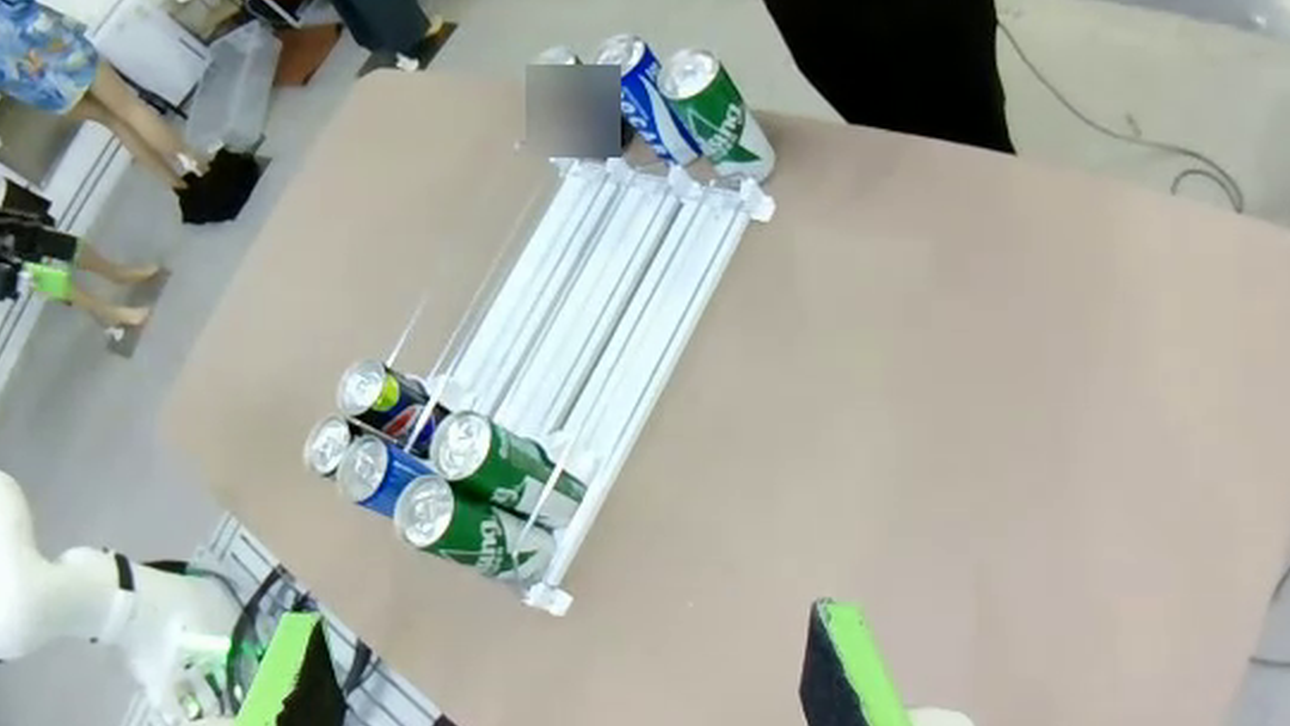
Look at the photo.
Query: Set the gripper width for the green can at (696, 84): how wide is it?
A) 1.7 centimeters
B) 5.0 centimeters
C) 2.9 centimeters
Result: B
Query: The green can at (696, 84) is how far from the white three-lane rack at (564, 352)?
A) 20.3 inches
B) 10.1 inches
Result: B
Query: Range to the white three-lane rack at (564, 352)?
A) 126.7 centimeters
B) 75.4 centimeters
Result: B
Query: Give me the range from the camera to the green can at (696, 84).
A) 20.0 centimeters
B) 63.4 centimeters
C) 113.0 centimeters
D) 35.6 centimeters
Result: B
